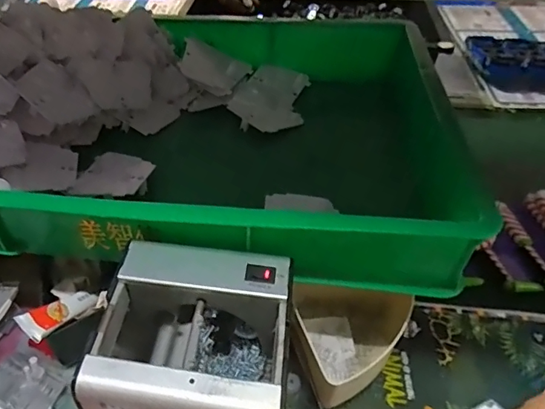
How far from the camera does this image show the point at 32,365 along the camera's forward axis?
1.339 feet

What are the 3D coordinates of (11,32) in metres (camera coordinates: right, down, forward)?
(-0.286, -0.188, 0.487)

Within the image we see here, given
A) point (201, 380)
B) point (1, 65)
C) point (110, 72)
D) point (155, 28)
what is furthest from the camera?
point (155, 28)

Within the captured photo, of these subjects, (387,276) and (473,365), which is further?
(473,365)

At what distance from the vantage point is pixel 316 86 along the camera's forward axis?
24.31 inches

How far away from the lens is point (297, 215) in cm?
36.0

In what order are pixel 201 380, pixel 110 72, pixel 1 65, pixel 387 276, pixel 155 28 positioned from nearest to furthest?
pixel 201 380
pixel 387 276
pixel 1 65
pixel 110 72
pixel 155 28

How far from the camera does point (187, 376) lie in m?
0.28

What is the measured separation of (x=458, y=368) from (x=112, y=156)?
0.39m

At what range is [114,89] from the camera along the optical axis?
515 mm

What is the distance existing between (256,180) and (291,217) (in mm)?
217

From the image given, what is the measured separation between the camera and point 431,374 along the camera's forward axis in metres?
0.46

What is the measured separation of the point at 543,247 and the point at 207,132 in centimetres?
39.9

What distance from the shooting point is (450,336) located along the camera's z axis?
19.31 inches

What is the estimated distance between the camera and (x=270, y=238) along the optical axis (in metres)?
0.38

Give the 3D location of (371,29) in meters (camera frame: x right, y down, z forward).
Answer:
(0.113, -0.211, 0.597)

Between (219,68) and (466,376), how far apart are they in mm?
416

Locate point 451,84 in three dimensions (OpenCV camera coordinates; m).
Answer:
(0.289, -0.201, 0.850)

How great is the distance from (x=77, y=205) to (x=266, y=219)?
0.453ft

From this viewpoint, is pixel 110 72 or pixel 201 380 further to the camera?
pixel 110 72

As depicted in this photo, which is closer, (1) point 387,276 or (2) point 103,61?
(1) point 387,276

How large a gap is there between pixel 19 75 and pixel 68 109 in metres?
0.06

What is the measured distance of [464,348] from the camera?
0.48 metres
